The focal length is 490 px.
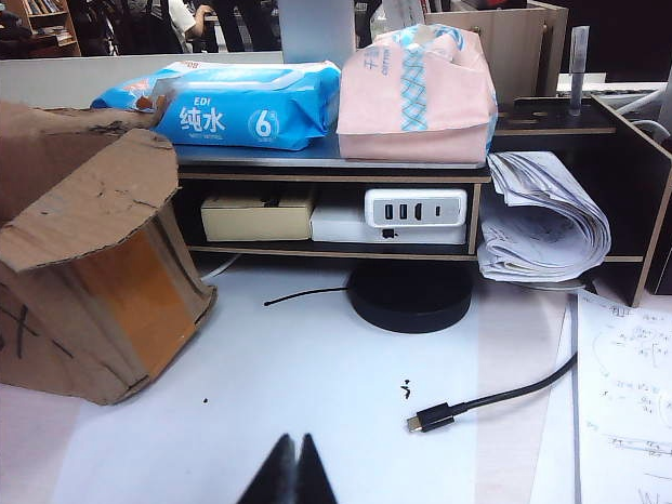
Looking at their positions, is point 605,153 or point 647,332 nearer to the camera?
point 647,332

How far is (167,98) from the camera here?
32.6 centimetres

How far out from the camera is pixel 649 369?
0.332m

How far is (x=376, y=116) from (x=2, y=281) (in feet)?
0.818

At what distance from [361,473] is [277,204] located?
22.3 cm

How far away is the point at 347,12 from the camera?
1.518ft

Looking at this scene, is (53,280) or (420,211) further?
(420,211)

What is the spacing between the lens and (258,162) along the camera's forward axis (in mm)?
385

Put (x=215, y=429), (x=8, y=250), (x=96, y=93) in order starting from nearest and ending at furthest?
(x=8, y=250) → (x=215, y=429) → (x=96, y=93)

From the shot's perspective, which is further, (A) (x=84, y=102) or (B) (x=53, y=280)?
(A) (x=84, y=102)

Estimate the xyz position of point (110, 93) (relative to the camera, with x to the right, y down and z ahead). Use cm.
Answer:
(-18.7, -13.2, 41.5)

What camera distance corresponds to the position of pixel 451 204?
0.377 meters

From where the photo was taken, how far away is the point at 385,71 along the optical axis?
0.362 metres

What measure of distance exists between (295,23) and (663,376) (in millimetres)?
425

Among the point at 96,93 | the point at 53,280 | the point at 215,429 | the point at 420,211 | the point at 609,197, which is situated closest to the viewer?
the point at 53,280

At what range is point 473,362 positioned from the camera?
1.138 feet

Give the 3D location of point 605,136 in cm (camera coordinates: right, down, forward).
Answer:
(23.7, -10.1, 42.9)

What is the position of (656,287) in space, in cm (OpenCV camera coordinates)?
(26.4, 2.9, 40.2)

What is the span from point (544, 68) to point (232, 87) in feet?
1.120

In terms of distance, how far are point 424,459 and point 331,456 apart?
0.174ft

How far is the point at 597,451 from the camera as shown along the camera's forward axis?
276 millimetres

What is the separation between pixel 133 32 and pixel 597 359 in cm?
381.7

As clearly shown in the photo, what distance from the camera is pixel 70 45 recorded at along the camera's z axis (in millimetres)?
3701
